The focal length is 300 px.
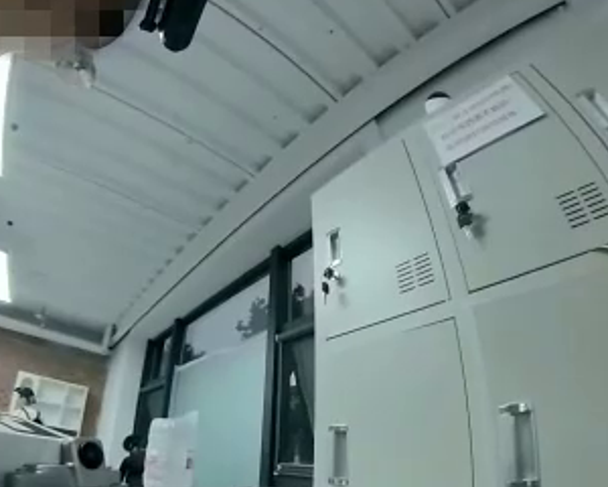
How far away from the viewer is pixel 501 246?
459 millimetres

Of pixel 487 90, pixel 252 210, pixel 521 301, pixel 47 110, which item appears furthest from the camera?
pixel 252 210

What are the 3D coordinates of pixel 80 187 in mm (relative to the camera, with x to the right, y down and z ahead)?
(-1381, -428, 1682)

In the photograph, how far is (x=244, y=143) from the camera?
164.5 cm

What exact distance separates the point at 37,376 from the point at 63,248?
2.041 m

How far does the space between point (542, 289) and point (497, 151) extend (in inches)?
10.24

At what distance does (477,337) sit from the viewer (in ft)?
1.419

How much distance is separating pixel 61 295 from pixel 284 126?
2.600 metres

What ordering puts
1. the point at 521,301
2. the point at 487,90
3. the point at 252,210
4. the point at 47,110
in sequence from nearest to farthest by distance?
the point at 521,301
the point at 487,90
the point at 47,110
the point at 252,210

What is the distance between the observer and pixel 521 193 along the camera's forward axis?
0.467 m

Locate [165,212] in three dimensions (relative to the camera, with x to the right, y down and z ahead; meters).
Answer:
(-0.893, -0.236, 1.915)

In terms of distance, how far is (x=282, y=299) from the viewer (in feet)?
6.544

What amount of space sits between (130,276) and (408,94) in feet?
7.719

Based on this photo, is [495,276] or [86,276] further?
[86,276]

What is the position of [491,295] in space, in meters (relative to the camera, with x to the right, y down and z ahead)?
(0.292, 0.066, 0.443)

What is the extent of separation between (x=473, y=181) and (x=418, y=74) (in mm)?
1119

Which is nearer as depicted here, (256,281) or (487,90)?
(487,90)

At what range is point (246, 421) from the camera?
1.816 meters

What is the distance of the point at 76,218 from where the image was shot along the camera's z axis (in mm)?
1839

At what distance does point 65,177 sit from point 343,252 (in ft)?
6.033

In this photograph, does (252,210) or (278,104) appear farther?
(252,210)

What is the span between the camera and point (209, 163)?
170.8 cm

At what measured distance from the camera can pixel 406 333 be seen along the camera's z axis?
51.8 cm
